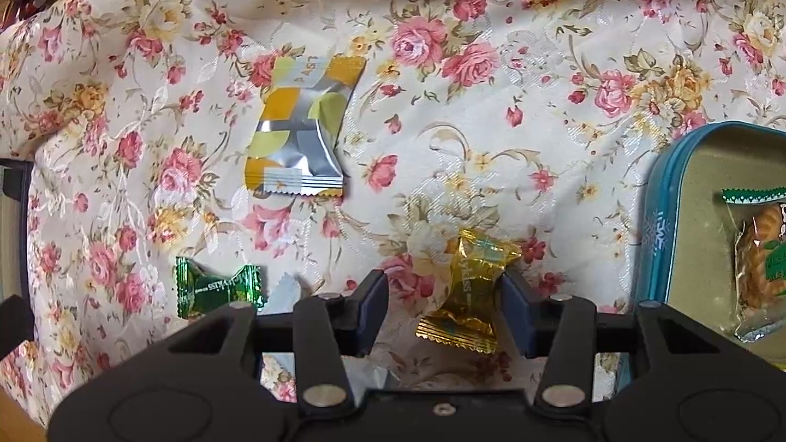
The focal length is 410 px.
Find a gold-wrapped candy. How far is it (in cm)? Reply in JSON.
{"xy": [472, 292], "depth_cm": 15.9}
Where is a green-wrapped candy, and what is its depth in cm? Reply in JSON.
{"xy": [219, 290], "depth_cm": 17.2}
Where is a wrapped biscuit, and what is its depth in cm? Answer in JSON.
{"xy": [770, 259], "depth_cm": 14.7}
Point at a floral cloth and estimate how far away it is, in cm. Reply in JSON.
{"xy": [492, 84], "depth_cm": 19.1}
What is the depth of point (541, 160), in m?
0.18
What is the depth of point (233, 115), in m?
0.19
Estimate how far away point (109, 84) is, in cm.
19.2
